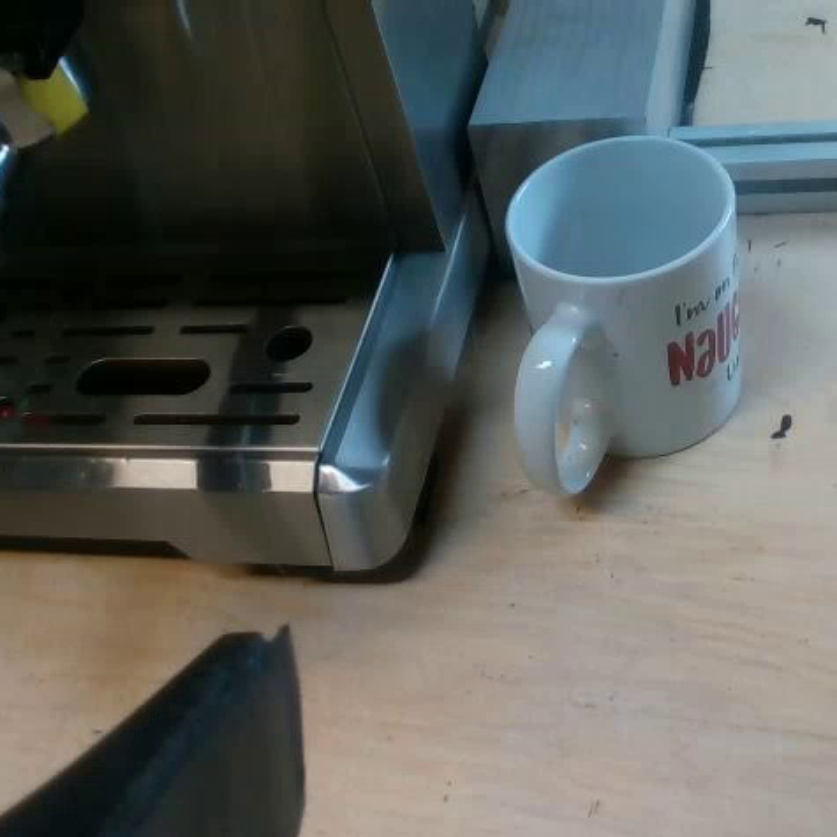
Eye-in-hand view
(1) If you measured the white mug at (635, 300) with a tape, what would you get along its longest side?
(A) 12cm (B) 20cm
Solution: (A)
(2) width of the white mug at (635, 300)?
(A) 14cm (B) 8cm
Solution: (B)
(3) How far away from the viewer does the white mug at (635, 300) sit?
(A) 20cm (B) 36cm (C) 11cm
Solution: (B)
